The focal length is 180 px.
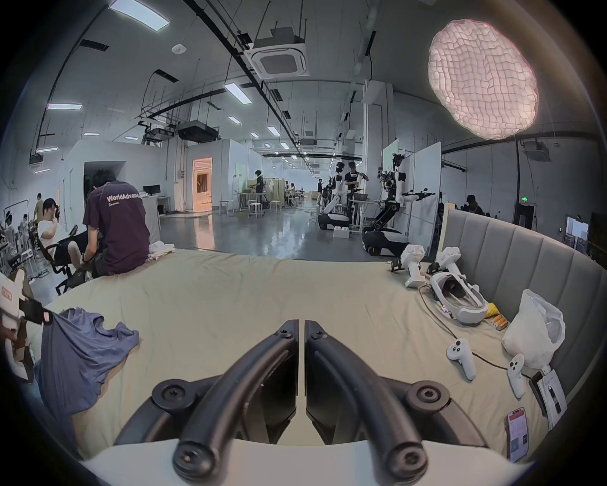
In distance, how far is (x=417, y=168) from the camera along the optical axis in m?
2.627

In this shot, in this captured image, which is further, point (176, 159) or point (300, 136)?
point (300, 136)

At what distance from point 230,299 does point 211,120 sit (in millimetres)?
7752

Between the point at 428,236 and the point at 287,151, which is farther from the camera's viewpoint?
the point at 287,151

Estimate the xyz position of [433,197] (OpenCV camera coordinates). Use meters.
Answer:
(1.922, -0.671, 2.151)

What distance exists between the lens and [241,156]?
6580 millimetres

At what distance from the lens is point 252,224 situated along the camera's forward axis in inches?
176.22

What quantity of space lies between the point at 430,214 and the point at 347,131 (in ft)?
18.376

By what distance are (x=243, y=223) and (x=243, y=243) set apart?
5.556ft

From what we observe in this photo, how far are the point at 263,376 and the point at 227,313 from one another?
524 millimetres

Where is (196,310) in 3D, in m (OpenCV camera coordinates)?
(-0.349, 0.219, 0.488)

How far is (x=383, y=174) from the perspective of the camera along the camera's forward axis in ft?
8.034

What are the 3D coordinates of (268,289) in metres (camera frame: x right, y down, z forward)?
(-0.136, 0.178, 0.662)

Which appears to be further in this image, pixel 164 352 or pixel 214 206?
pixel 214 206

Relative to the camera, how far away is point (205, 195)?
665.0 centimetres

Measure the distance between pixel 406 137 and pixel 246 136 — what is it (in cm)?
657.3

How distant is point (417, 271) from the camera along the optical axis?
0.696m

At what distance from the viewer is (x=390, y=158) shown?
3.420 metres

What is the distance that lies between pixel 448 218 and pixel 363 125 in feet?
19.537

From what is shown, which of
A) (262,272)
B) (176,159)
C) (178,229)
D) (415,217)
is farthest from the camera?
(176,159)

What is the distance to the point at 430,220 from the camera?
226.7cm

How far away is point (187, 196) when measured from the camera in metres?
6.323

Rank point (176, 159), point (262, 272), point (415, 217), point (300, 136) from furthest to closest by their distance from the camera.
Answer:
point (300, 136), point (176, 159), point (415, 217), point (262, 272)
